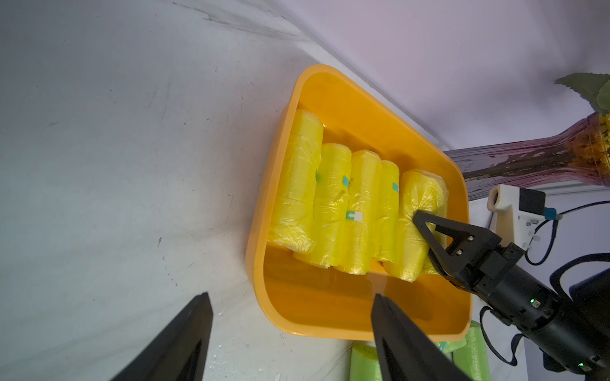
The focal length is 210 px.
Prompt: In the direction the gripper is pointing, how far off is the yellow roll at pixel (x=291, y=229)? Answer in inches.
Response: 3.7

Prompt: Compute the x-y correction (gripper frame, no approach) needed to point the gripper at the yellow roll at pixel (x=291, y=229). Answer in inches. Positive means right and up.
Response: [-0.4, -1.2]

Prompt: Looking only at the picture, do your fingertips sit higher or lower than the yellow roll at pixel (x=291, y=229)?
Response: lower

